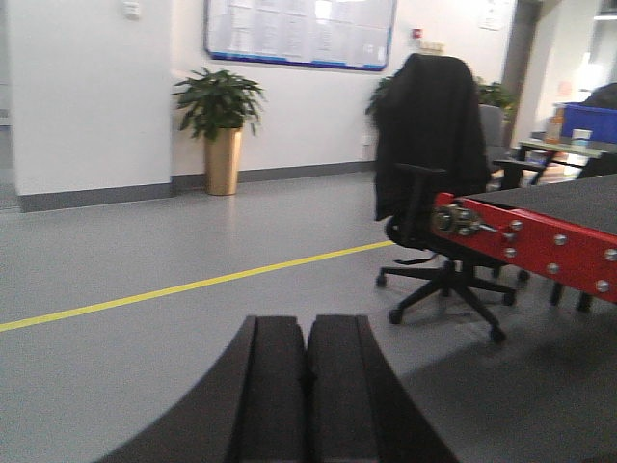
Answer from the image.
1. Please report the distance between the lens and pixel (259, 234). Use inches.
116.4 in.
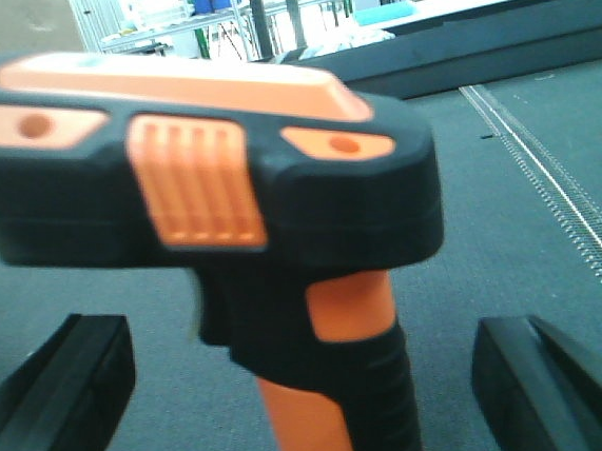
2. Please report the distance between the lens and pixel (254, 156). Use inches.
3.4 in.
